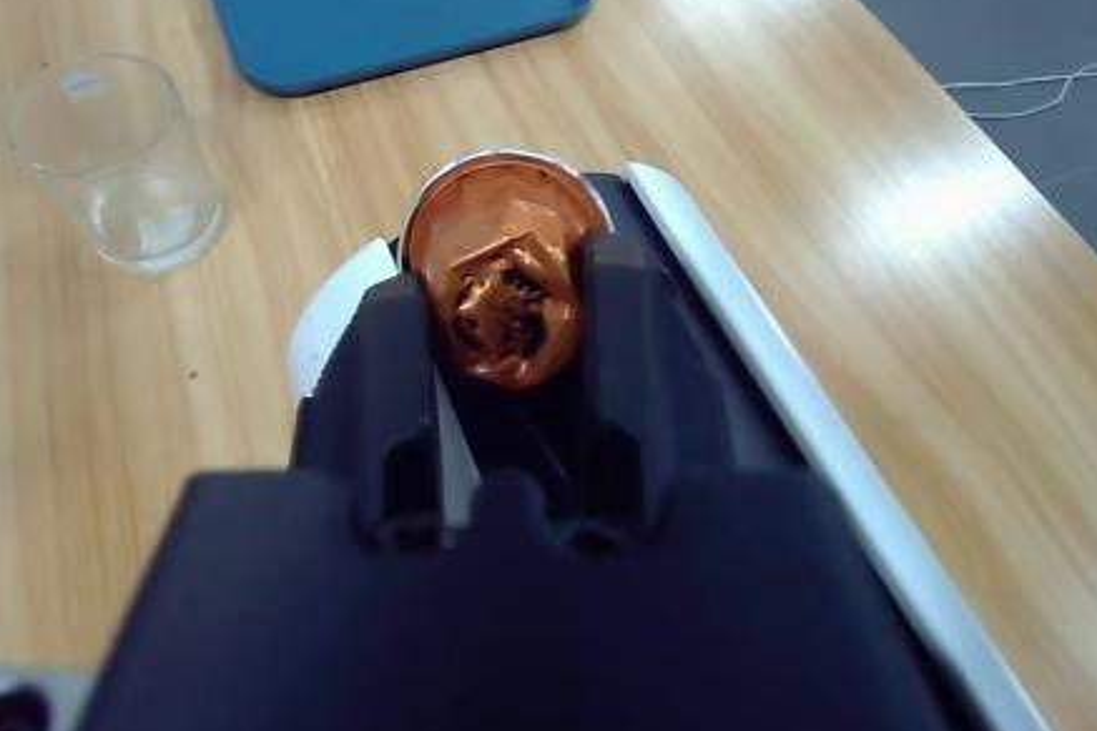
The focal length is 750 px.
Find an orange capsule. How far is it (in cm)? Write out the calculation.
Location: (500, 287)
Opposite edges: (473, 377), (522, 154)
Apparent span = √((522 − 473)² + (377 − 154)²) = 228 px
Actual span ≈ 3.7 cm
Distance = focal length × actual span ÷ apparent span = 750 × 3.7 ÷ 228 = 12.2 cm
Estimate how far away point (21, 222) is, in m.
0.392
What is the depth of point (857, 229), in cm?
41.0
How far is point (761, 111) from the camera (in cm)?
45.3
